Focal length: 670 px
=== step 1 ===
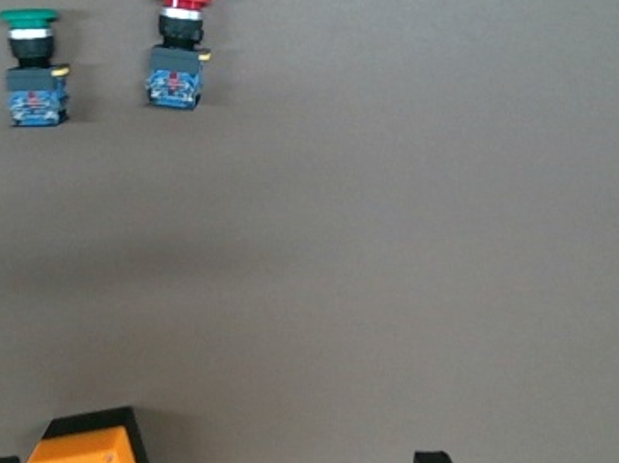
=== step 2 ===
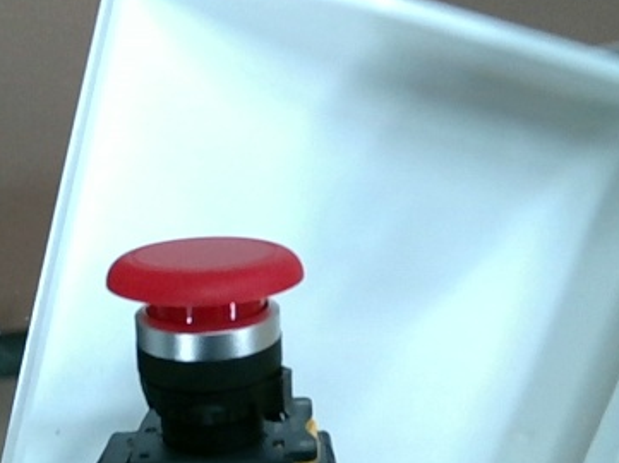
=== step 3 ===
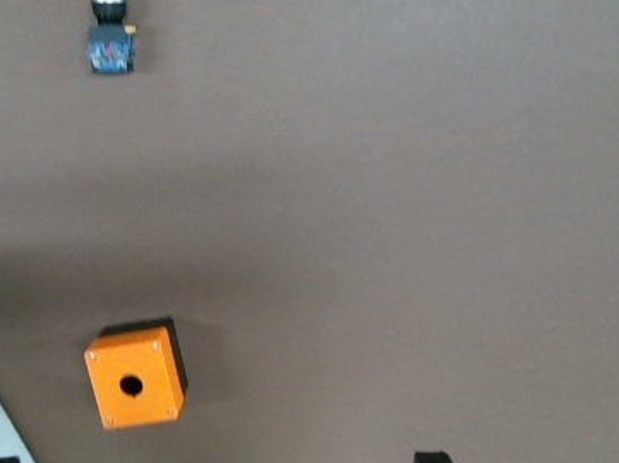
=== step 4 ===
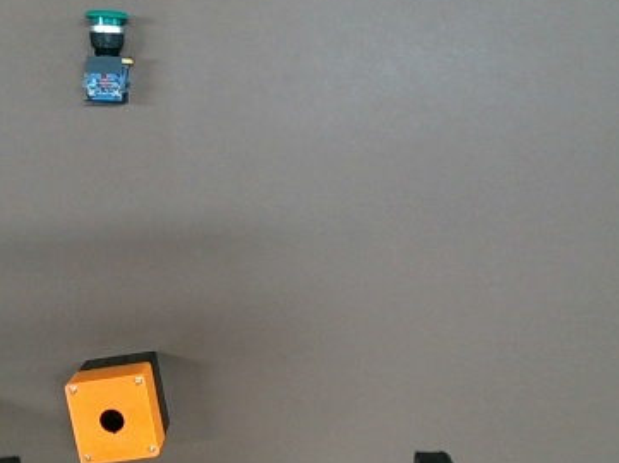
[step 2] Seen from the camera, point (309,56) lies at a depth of 21.3 centimeters.
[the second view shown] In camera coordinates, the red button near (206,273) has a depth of 12.7 centimeters.
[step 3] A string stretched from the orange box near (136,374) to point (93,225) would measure 14.7 centimeters.
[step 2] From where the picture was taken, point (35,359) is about 21.8 centimeters away.
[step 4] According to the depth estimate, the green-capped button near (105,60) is 56.1 centimeters from the camera.
